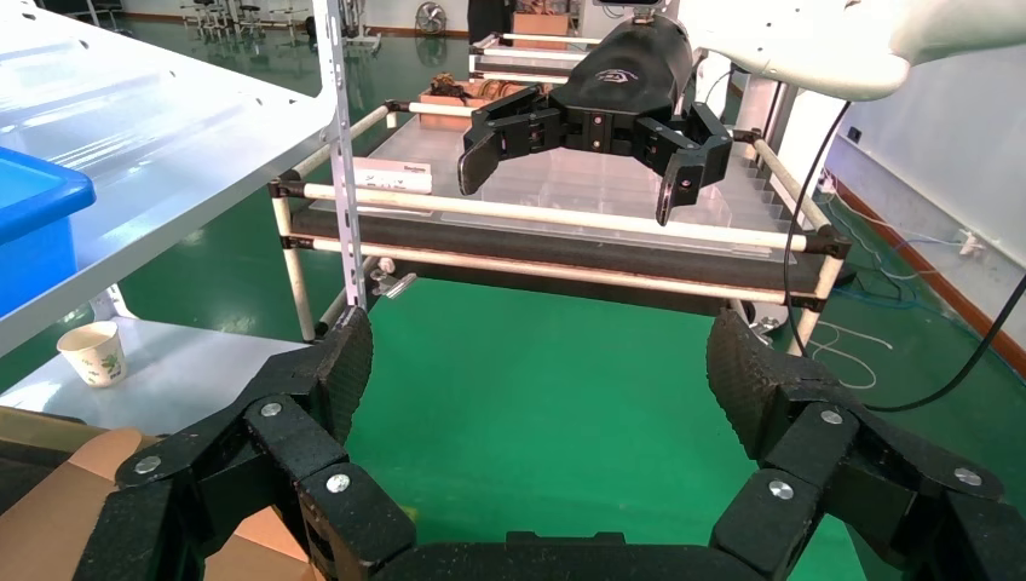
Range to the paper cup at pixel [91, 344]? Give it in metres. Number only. 0.729
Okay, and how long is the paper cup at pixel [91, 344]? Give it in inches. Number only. 3.5
